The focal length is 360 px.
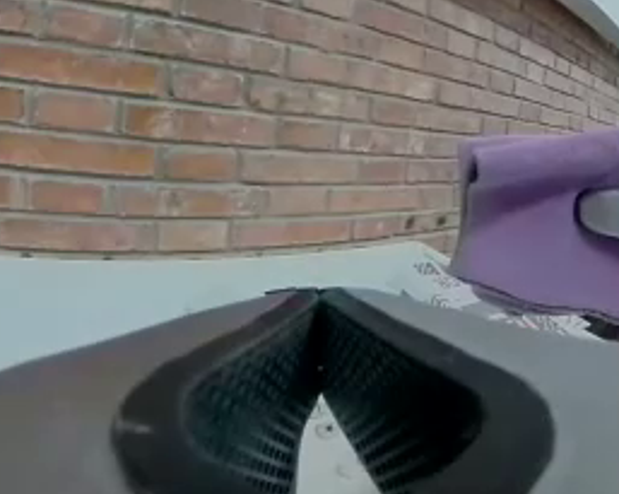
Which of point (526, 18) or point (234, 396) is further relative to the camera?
point (526, 18)

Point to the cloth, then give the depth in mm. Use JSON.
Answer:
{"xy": [557, 215], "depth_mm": 192}

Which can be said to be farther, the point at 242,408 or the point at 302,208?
the point at 302,208

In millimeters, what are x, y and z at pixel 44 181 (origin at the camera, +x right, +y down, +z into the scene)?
(-364, -65, 438)

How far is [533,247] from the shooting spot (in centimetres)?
20.3

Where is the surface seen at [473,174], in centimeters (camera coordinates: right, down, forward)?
(9.8, -3.9, 20.6)

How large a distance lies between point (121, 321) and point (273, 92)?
38.9 centimetres

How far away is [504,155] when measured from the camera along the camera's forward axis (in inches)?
7.57

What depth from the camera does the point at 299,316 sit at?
108mm

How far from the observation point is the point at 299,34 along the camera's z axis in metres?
0.511

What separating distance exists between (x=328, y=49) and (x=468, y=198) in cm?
45.4

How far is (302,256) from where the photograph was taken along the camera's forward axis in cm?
67.8

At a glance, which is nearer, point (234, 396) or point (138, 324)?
point (234, 396)

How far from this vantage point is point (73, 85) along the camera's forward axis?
0.399 meters

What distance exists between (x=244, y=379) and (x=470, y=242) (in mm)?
182

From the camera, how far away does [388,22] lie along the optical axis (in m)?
0.576

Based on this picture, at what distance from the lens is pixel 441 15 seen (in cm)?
62.9

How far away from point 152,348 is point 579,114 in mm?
1509
